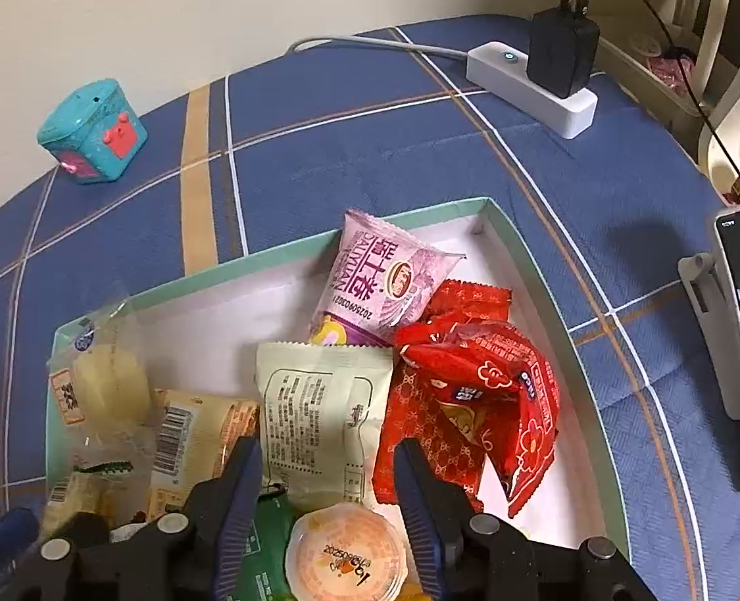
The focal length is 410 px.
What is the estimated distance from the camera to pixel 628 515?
15.4 cm

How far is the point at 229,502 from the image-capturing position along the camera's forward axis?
3.13 inches

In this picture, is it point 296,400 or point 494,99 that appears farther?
point 494,99

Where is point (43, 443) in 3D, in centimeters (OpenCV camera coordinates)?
(-23.0, 9.7, 20.4)

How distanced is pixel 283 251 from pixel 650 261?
0.23m

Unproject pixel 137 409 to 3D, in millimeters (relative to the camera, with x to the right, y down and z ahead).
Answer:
(-120, 55, 179)

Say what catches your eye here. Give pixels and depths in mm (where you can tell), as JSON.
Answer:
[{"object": "orange jelly cup", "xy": [345, 562], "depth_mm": 130}, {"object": "pink packet", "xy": [380, 279], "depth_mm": 183}, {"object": "mint-rimmed tray", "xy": [531, 266], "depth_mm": 196}, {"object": "cream sachet", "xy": [322, 404], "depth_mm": 157}, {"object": "stand", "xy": [719, 347]}, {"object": "power strip", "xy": [527, 89], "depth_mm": 280}]

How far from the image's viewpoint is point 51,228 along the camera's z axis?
0.31 meters

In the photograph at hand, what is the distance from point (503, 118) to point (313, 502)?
304 millimetres

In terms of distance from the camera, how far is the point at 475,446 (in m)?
0.17

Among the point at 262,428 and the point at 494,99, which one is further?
the point at 494,99

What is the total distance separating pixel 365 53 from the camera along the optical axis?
36.7cm

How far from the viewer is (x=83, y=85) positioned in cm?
31.9

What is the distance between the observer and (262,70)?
0.38m

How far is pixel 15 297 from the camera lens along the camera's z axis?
0.891 feet

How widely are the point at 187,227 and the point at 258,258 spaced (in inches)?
3.61

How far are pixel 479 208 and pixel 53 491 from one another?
0.29 meters

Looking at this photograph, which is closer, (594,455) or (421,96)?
(594,455)
